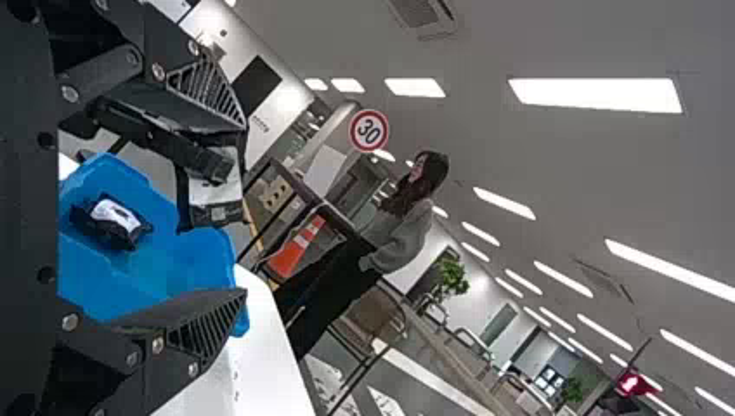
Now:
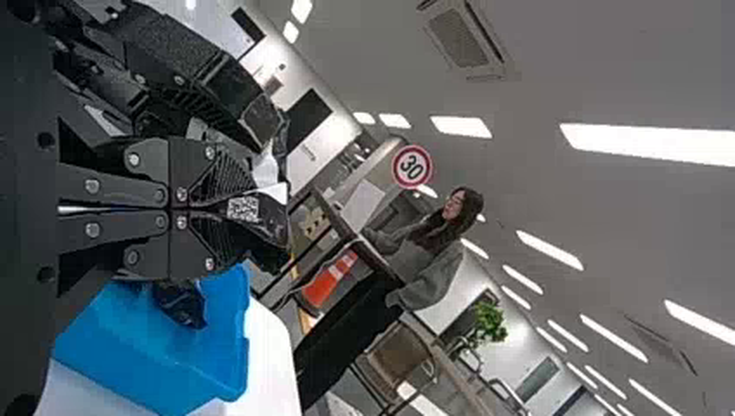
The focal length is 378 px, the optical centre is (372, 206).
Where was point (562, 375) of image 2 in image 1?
[520, 318]
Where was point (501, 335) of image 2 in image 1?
[464, 288]
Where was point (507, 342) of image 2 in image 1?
[469, 293]
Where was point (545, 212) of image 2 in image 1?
[498, 167]
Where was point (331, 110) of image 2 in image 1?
[281, 77]
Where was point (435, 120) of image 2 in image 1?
[389, 82]
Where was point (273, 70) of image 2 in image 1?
[214, 36]
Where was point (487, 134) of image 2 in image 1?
[441, 93]
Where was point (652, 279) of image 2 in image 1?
[595, 222]
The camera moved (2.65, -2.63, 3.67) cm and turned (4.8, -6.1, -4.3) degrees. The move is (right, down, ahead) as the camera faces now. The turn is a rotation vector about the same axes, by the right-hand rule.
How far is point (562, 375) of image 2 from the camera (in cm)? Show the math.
In image 1: (520, 318)
Lens distortion: small
Without the rotation = (520, 318) rotated by (-4.8, 6.1, 4.3) degrees = (563, 373)
Parallax in y = 373 - 375 = -2 px, too small to triangulate
Estimated depth ~ 644.4 cm
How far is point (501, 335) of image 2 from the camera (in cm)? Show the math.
In image 1: (464, 288)
Lens distortion: small
Without the rotation = (464, 288) rotated by (-4.8, 6.1, 4.3) degrees = (503, 334)
Parallax in x = 503 - 501 = 2 px, too small to triangulate
Estimated depth ~ 677.5 cm
